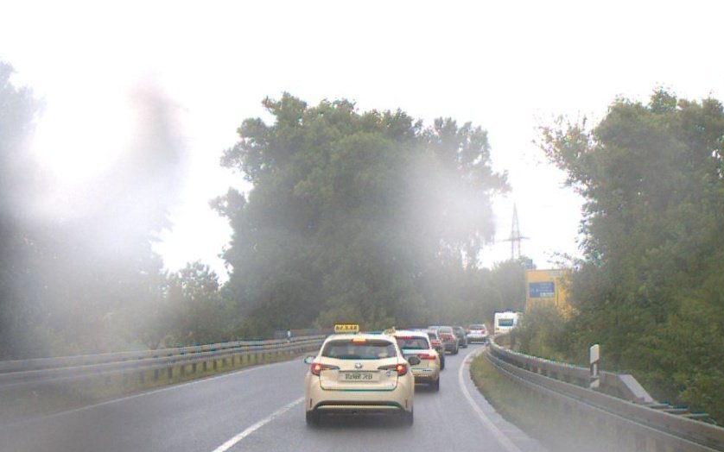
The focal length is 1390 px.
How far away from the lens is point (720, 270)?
20800 mm

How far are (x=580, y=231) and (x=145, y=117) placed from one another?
55.1 ft

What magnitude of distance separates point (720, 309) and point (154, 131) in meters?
28.7

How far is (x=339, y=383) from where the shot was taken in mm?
21702

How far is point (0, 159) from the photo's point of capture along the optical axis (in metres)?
34.6

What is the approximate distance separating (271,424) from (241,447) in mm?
4417

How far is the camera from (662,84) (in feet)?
138

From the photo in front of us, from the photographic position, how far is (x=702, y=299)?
20.7m

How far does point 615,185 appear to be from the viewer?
3575 centimetres

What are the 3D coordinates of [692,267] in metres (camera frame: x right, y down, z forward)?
(5.43, 0.65, 22.83)

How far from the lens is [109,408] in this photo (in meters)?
26.9

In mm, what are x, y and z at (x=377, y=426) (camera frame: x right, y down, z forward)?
(244, 3011, 21840)

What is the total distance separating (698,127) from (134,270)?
1783cm

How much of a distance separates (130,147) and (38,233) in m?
7.97

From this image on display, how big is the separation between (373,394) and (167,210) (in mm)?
23983

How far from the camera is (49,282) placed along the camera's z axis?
136ft

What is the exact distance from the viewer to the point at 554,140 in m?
39.4

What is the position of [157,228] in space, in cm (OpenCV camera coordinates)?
(-647, 9, 4461)
